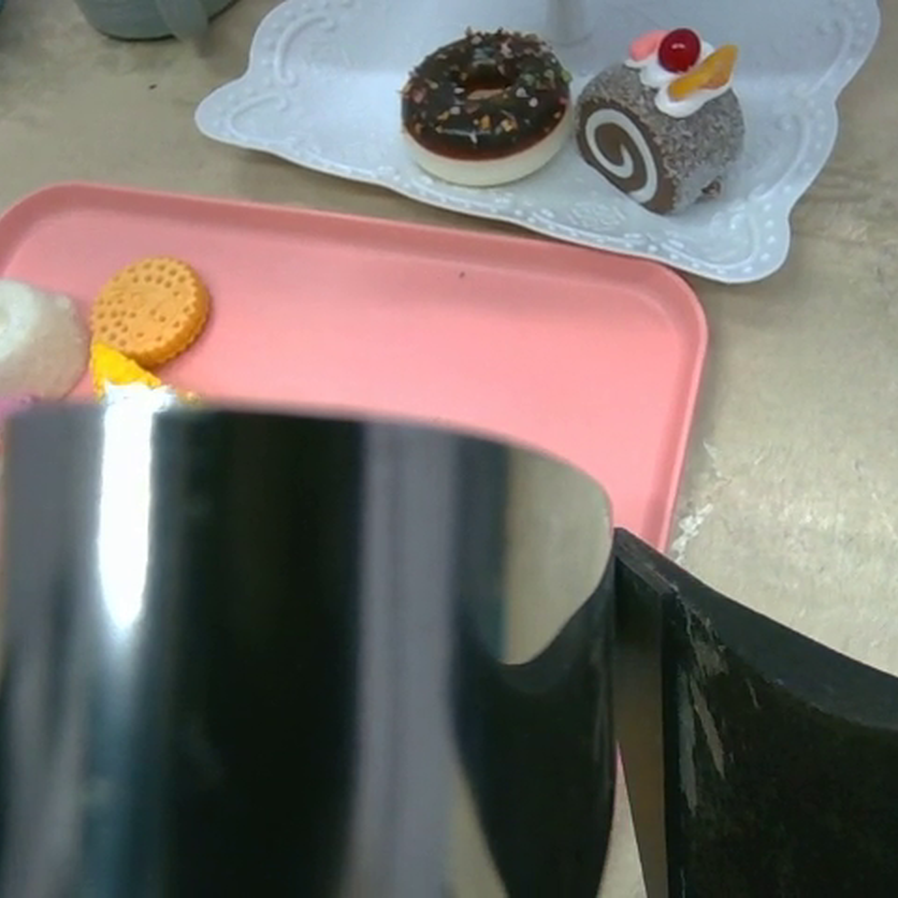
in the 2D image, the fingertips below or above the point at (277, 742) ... above
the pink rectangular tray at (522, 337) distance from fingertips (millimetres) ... 165
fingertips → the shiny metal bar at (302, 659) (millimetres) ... 79
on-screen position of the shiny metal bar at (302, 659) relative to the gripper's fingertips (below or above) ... below
